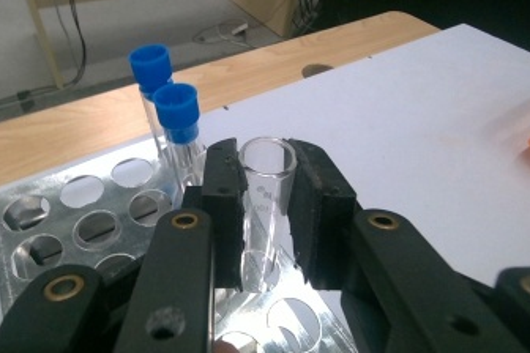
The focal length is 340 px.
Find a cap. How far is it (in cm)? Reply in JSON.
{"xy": [149, 57], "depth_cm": 13.5}
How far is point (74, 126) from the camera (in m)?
0.321
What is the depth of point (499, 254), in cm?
22.8
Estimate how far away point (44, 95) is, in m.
1.415
